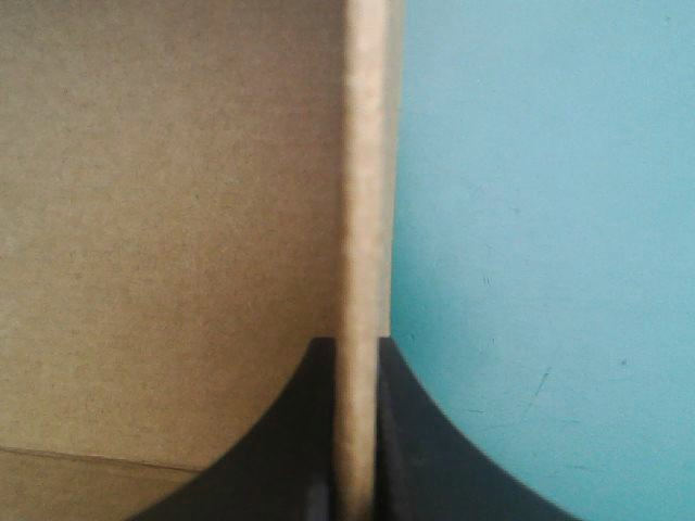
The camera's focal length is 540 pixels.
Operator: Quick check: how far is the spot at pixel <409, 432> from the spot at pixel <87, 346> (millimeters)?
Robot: 145 millimeters
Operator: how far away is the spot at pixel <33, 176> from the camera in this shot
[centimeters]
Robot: 18.2 centimeters
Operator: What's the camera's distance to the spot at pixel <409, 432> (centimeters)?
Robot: 8.1 centimeters
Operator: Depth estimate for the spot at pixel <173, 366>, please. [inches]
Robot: 7.2 inches
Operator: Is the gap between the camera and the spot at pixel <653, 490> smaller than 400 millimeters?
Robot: yes
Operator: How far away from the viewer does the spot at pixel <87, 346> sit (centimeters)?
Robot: 18.7 centimeters
